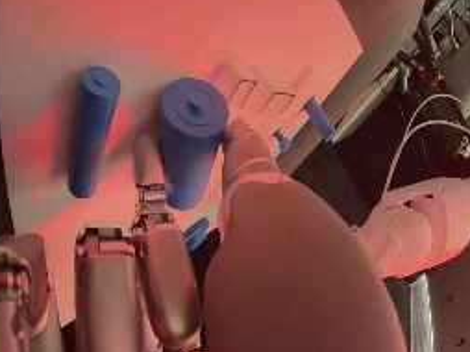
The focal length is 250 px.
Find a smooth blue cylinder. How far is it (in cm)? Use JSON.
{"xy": [98, 88], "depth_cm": 7.6}
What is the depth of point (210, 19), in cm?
9.9
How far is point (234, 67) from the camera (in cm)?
13.0
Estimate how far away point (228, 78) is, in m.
0.13
